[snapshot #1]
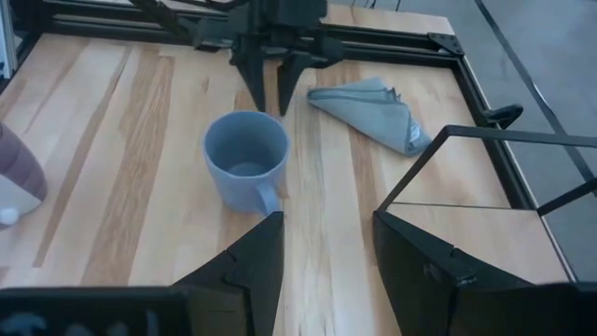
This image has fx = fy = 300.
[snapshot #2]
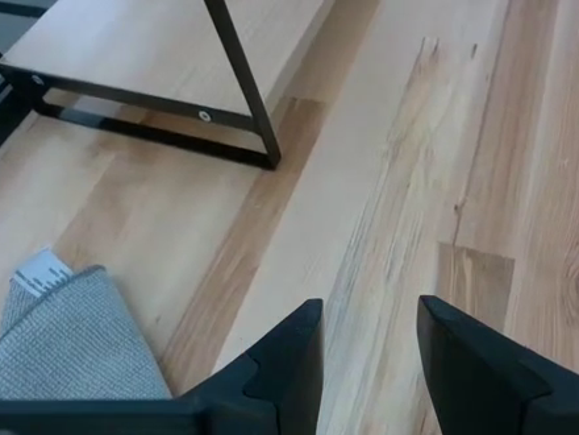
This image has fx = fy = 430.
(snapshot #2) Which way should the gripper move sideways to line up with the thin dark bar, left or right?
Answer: left
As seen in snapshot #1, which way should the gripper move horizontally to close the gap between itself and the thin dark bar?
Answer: right
